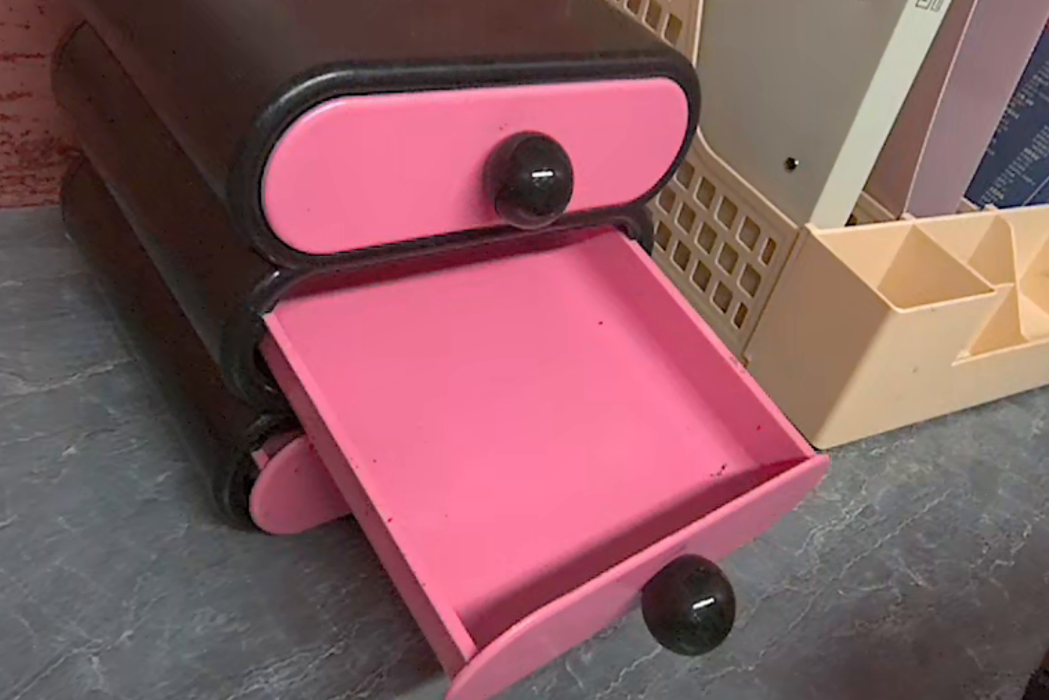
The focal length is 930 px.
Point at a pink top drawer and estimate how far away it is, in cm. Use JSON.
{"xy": [377, 162], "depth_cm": 29.2}
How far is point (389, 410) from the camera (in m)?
0.34
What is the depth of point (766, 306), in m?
0.52
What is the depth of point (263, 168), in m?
0.27
